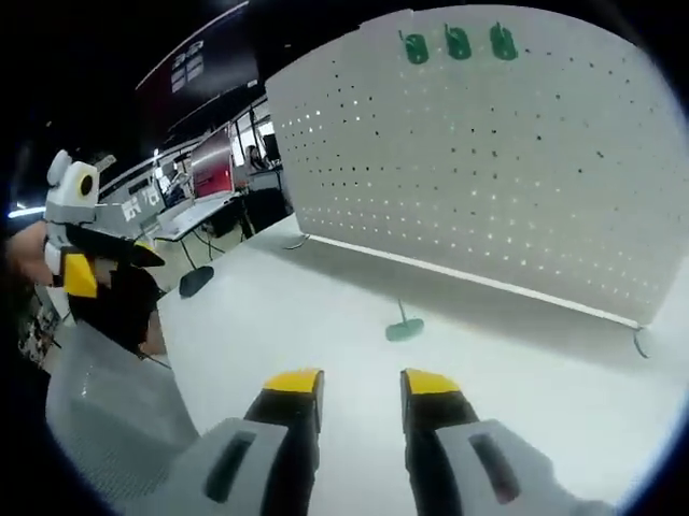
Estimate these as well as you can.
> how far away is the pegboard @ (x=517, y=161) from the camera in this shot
About 0.183 m
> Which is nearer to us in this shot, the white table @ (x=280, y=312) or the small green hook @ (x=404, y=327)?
The small green hook
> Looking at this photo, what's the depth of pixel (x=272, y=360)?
About 0.241 m
